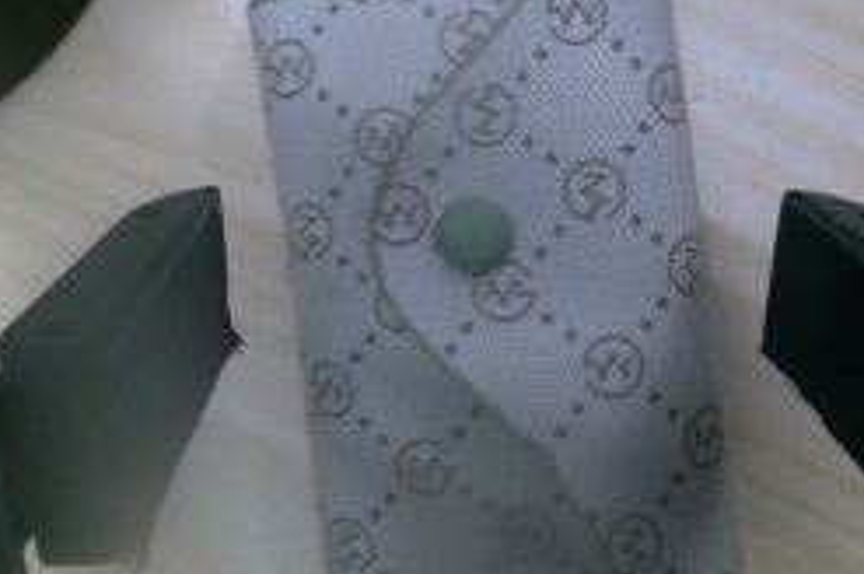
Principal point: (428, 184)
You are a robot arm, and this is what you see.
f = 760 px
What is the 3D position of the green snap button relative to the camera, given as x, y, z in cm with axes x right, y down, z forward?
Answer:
0.6, 0.6, 10.3
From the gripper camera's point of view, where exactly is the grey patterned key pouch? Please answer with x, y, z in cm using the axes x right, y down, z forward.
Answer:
0.6, -1.5, 10.3
